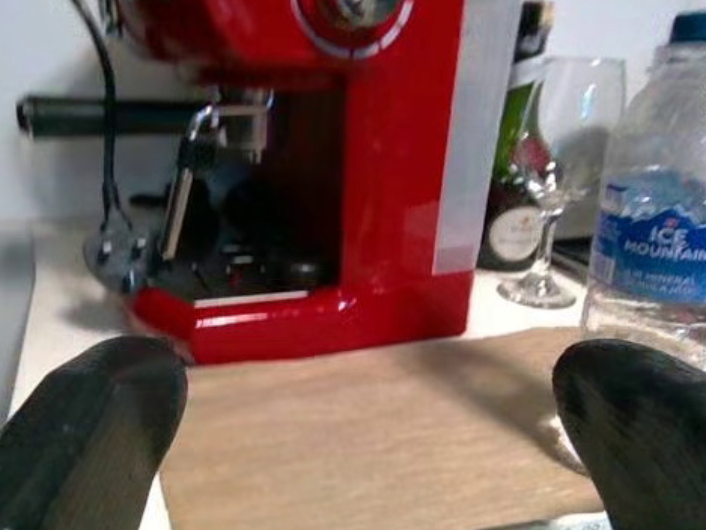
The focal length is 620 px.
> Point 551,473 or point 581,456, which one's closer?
Point 581,456
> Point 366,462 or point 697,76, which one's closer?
Point 697,76
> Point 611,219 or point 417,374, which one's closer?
Point 611,219
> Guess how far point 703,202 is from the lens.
~25.2 cm
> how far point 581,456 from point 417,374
~30.0 cm
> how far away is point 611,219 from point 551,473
~13.0 cm
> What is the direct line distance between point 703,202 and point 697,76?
~5.0 cm
